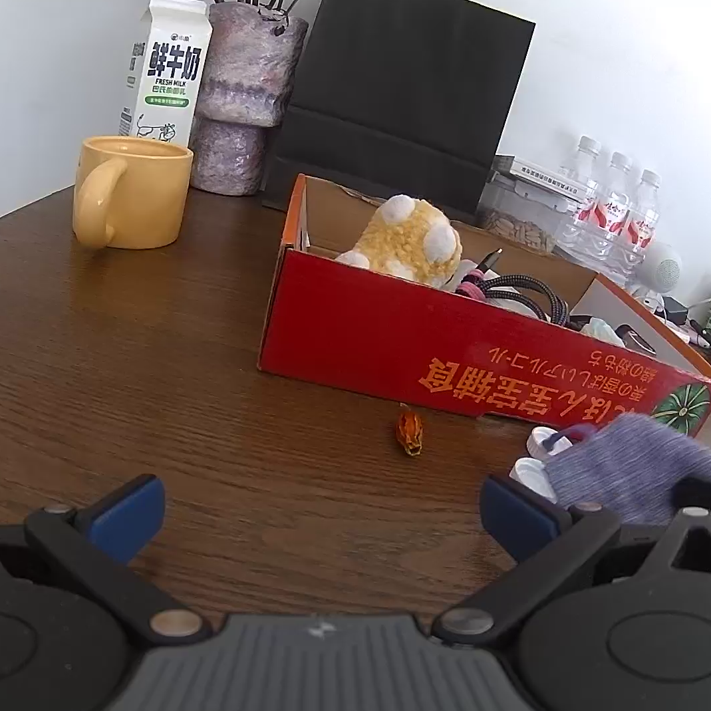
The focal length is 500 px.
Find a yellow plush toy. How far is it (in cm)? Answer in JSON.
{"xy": [413, 238], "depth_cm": 27.8}
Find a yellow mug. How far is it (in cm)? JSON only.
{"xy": [134, 195], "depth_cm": 34.4}
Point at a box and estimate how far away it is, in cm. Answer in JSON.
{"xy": [459, 344], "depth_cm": 25.5}
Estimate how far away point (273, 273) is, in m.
0.400
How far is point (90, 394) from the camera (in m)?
0.214
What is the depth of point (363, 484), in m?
0.213
